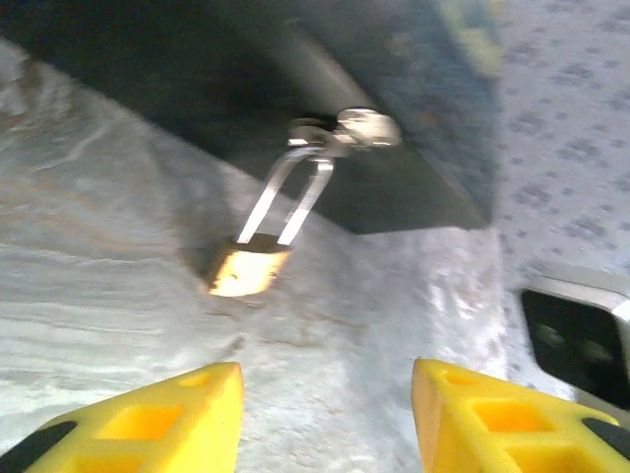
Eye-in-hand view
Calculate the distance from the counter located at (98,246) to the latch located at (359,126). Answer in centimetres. 9.7 centimetres
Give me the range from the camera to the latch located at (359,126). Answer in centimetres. 12.5 centimetres
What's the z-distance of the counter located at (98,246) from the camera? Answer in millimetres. 132 millimetres
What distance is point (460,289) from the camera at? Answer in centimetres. 40.0 centimetres
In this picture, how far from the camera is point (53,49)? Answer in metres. 0.117 metres
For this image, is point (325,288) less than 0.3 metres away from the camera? Yes
